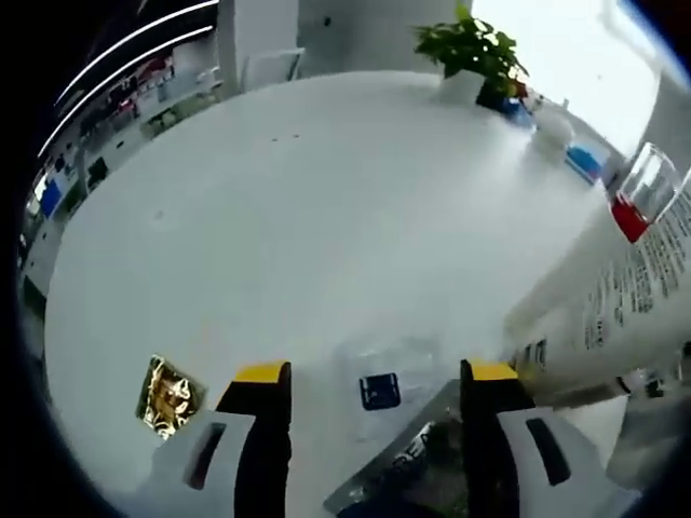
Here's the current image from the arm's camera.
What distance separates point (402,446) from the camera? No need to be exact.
The estimated depth of point (402,446) from the camera is 4 inches.
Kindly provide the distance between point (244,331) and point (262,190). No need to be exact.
A string stretched from point (244,331) to point (262,190) would measure 6 inches.
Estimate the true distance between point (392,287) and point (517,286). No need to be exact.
The distance from point (392,287) to point (517,286) is 5 inches.
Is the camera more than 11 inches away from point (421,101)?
yep
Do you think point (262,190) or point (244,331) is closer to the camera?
Weighing point (262,190) against point (244,331) for camera distance, the nearer is point (244,331).
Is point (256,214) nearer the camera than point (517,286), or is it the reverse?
Looking at point (256,214) and point (517,286), what sits nearer the lens is point (517,286).
